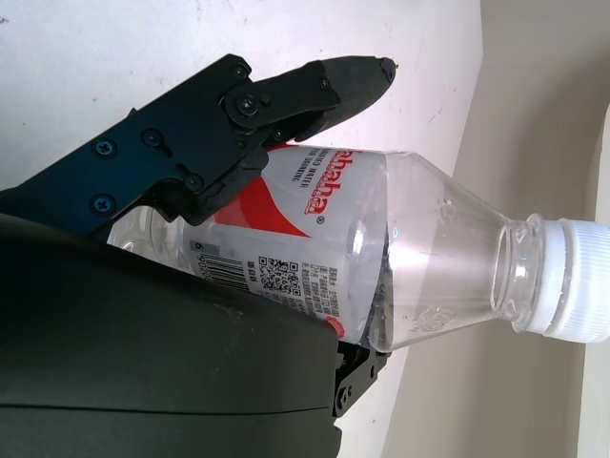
Prompt: How much distance separates the camera from the spot at (207,128) (cm)?
Response: About 8.0 centimetres.

Prompt: If I'm looking through this camera, how far away is the spot at (307,26) (cm)?
Response: About 26.9 centimetres.

Prompt: How far is the spot at (196,123) away from the spot at (39,91) (cm)?
Response: About 9.4 centimetres.

